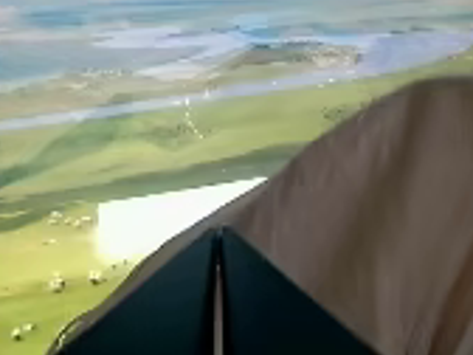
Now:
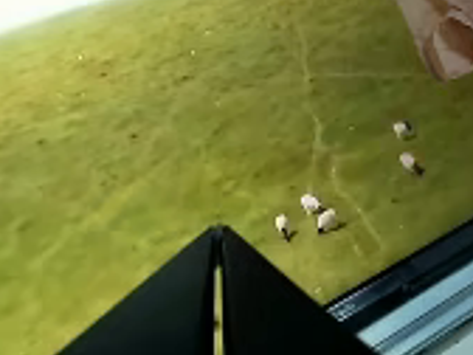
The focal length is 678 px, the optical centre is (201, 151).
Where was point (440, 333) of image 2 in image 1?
out of view
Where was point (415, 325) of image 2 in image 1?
out of view
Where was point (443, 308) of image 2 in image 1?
out of view
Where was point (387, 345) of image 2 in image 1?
out of view
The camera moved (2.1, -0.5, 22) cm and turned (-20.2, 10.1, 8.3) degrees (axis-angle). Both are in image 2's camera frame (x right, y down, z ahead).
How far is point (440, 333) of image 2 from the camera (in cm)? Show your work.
Same point in image 1: out of view, so can't triangulate
Estimated depth ≈ 48.1 cm
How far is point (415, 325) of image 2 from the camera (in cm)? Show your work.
Same point in image 1: out of view, so can't triangulate
Estimated depth ≈ 47.7 cm
